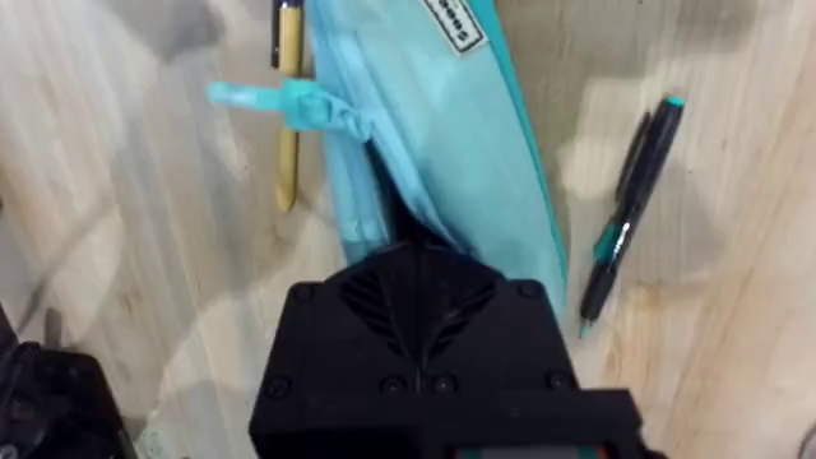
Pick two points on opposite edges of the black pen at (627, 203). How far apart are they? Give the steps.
Physical span ≈ 13.2 cm
Edge pixels: (581, 320), (670, 97)
Apparent span = √((670 - 581)² + (320 - 97)²) = 240 px
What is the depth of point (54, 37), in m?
0.262
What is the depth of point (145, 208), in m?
0.302
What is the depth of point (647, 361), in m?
0.291
